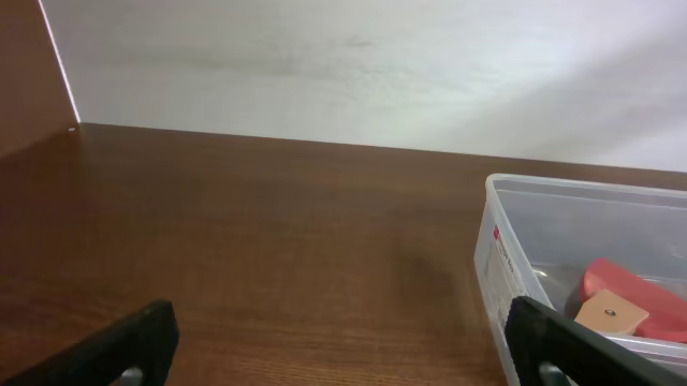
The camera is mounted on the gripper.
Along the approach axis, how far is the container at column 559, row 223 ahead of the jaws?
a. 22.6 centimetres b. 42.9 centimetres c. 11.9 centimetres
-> a
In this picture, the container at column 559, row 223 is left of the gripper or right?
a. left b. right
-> b
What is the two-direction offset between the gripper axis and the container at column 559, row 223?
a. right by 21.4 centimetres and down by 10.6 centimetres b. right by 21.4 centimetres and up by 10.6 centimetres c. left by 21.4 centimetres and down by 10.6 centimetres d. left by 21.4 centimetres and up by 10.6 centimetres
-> a
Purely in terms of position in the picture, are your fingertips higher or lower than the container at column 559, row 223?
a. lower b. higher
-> a
